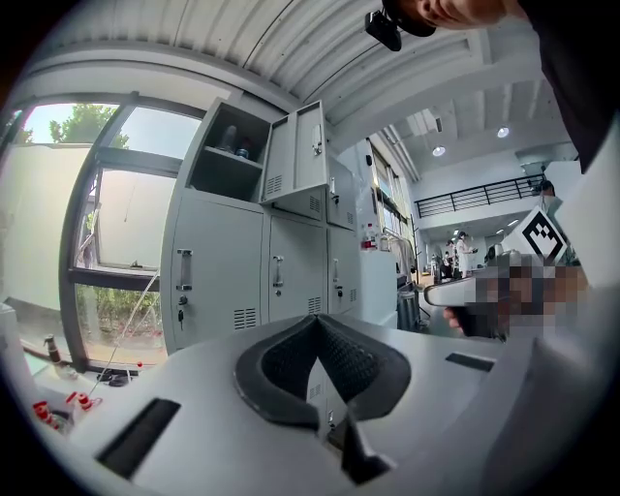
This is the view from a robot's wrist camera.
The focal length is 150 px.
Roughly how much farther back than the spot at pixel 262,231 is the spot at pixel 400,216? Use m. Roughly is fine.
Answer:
Around 4.1 meters, I think.
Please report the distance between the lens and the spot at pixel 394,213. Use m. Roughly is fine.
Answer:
Roughly 4.2 meters from the viewpoint.
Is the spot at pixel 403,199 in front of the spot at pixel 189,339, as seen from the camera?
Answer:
no
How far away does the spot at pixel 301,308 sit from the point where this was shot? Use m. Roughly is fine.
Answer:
Roughly 0.5 meters.
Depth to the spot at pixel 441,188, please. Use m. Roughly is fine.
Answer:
It's roughly 4.8 meters from the lens.
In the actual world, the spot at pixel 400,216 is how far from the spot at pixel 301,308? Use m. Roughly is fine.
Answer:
Around 5.2 meters, point to point.
